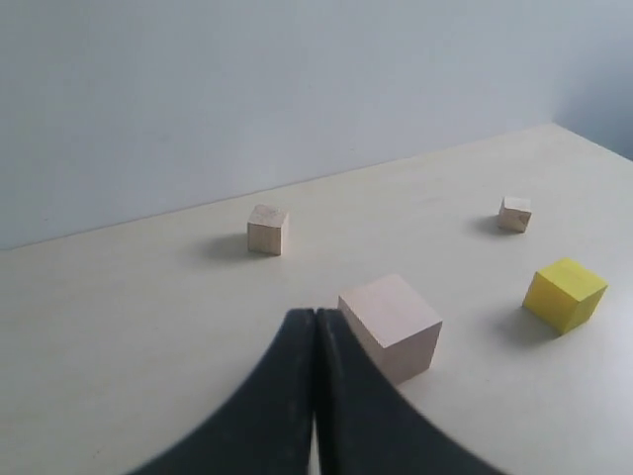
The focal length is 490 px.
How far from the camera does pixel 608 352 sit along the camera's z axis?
585mm

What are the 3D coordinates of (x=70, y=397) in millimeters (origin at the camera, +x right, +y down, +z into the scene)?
(-249, 186, 502)

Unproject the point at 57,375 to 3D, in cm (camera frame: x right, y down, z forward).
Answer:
(-27.3, 17.0, 52.4)

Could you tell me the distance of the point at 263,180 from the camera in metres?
0.82

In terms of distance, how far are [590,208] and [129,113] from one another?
2.483ft

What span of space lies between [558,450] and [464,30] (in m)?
0.67

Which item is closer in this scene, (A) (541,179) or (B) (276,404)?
(B) (276,404)

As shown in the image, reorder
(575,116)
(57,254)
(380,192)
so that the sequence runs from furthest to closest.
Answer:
1. (575,116)
2. (380,192)
3. (57,254)

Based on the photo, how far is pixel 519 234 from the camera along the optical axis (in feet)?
2.53

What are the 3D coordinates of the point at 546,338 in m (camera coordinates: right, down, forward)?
(0.283, 0.150, 0.598)

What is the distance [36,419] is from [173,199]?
1.191 ft

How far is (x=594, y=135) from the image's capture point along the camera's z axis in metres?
1.25

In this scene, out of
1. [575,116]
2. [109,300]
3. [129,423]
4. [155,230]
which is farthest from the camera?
[575,116]

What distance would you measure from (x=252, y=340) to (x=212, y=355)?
0.160ft

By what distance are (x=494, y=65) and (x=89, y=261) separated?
2.574ft

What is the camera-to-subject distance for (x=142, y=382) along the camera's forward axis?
20.50 inches

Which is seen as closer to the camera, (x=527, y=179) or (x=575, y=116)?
(x=527, y=179)

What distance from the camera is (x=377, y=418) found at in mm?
72

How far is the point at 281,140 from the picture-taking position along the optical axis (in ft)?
2.62

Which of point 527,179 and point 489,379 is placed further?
point 527,179

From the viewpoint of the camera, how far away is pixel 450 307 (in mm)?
633

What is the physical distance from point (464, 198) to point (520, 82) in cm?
32.6

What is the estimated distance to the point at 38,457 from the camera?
451 mm
